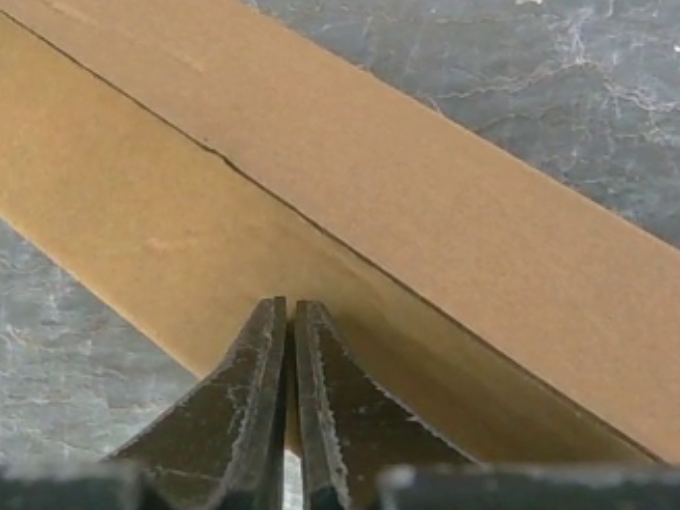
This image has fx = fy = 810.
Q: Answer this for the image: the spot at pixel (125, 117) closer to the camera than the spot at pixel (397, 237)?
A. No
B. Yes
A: A. No
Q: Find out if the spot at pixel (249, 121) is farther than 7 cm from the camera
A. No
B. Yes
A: B. Yes
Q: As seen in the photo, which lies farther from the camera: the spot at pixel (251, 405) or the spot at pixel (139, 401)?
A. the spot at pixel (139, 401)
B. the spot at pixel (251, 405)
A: A. the spot at pixel (139, 401)
